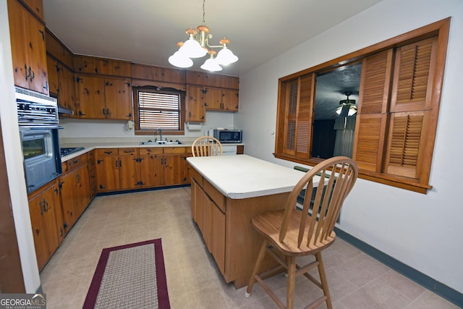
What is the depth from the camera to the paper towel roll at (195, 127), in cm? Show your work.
Edge pixels: (187, 126), (202, 126)
Physical size across the view ≈ 34.8 cm
Size in pixels = 202 - 187 = 15 px
Focal length ≈ 190 px
Depth = focal length · physical size / size in pixels = 190 · 34.8 / 15 = 440.8 cm
